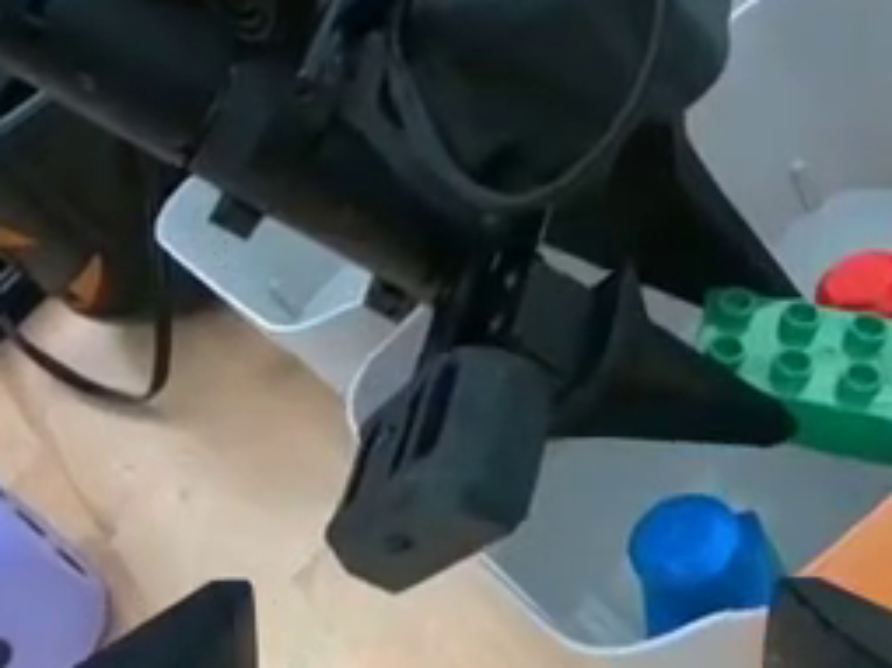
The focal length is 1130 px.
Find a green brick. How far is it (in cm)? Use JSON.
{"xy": [858, 368], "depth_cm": 27.1}
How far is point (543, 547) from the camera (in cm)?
35.8
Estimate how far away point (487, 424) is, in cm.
20.7
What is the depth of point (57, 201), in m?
0.469
